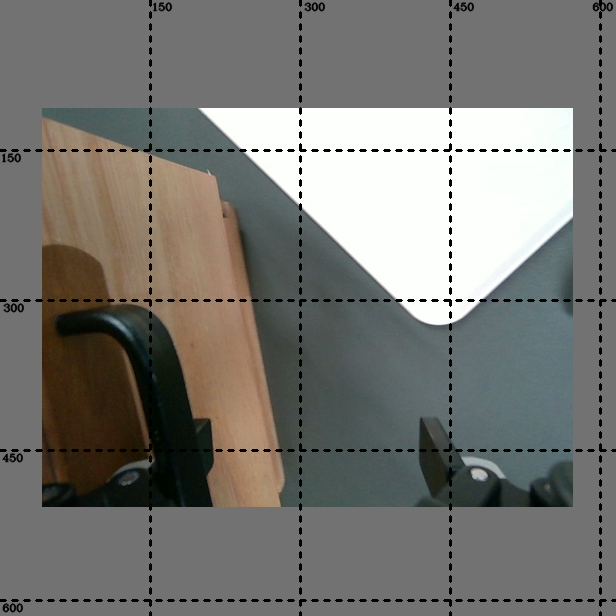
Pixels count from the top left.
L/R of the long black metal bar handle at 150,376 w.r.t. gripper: left
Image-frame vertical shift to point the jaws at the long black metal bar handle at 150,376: up
